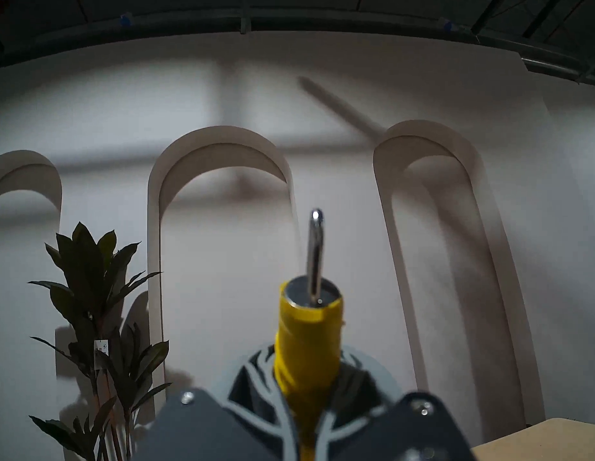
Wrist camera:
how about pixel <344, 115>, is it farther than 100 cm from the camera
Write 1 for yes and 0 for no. 1
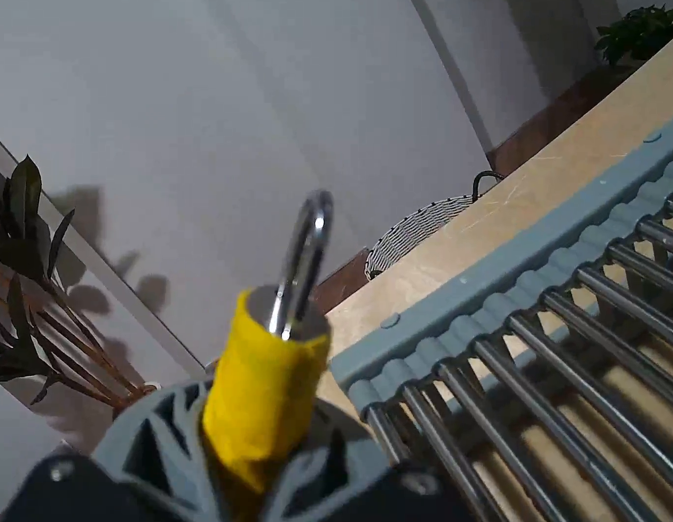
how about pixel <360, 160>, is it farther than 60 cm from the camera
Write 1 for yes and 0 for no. 1
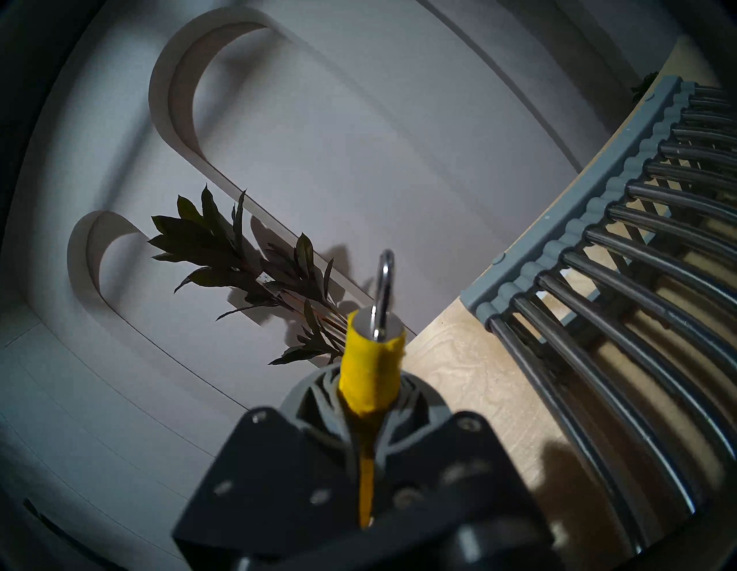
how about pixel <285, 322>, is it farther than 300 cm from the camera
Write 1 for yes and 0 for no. 0
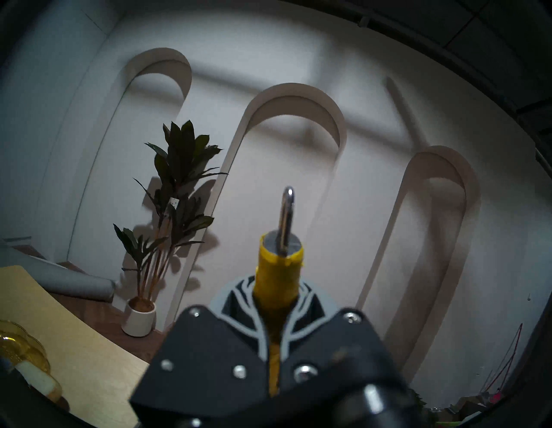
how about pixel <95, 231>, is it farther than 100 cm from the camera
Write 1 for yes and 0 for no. 1
